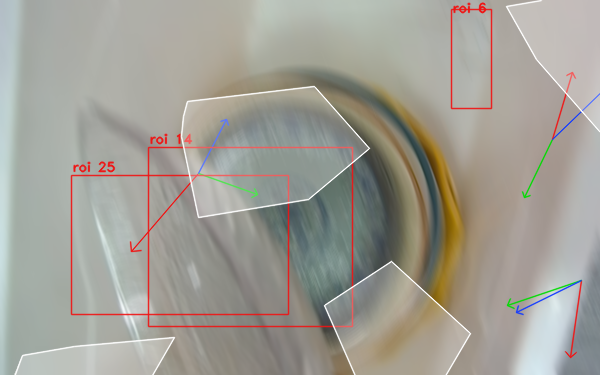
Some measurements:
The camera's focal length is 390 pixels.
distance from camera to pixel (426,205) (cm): 22.5
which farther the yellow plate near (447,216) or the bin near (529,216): yellow plate
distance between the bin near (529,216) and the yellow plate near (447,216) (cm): 11.1
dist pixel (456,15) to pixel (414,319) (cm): 20.5
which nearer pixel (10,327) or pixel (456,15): pixel (10,327)
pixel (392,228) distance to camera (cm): 23.6
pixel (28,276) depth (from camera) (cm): 19.3
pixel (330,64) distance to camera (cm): 30.6
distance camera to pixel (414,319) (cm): 25.7
